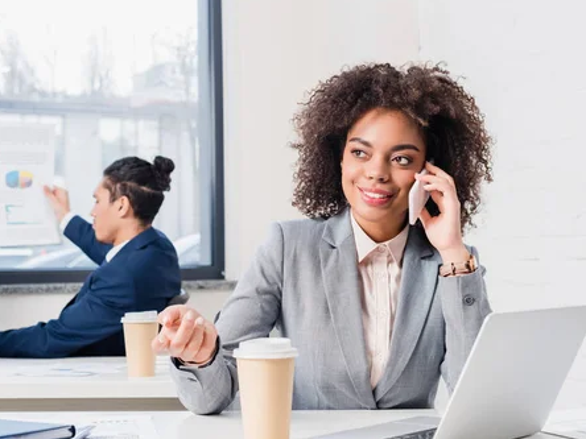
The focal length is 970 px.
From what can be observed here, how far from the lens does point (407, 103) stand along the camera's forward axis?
1920 mm

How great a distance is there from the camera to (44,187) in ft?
12.5

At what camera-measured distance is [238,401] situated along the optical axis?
5.71 feet

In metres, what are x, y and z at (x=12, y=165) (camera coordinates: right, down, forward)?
(-1.09, -0.21, 3.77)

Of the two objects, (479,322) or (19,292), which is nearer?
(479,322)

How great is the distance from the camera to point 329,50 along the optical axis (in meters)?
4.09

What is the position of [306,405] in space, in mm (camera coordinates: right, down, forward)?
(26, 344, 1801)

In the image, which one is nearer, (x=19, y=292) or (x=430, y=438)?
(x=430, y=438)

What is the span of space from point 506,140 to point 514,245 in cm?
38

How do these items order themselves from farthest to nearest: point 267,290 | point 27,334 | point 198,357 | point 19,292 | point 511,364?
point 19,292 > point 27,334 > point 267,290 > point 198,357 > point 511,364

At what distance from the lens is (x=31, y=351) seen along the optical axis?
290cm

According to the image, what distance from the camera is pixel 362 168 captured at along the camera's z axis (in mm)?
1888

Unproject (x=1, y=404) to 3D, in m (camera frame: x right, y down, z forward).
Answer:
(-0.69, 0.44, 2.32)

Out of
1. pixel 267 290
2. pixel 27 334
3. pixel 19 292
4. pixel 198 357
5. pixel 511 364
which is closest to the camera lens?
pixel 511 364

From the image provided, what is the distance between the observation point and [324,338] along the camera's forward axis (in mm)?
1797

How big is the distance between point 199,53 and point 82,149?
26.4 inches

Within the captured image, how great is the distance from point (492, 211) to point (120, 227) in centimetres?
134

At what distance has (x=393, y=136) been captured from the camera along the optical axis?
1907mm

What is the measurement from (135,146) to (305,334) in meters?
2.42

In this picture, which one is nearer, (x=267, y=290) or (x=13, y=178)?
(x=267, y=290)

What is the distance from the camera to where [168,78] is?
4149mm

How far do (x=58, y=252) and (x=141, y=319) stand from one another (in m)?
1.75

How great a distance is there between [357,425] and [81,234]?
241 centimetres
